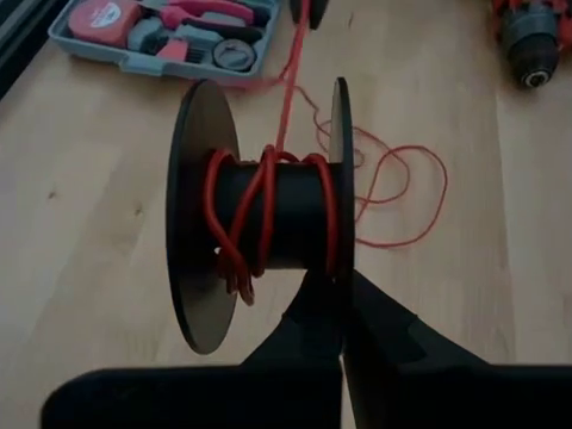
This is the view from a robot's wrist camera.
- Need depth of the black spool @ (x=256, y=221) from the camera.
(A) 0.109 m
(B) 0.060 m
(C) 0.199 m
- A
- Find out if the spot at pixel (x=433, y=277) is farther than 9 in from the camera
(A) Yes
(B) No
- A
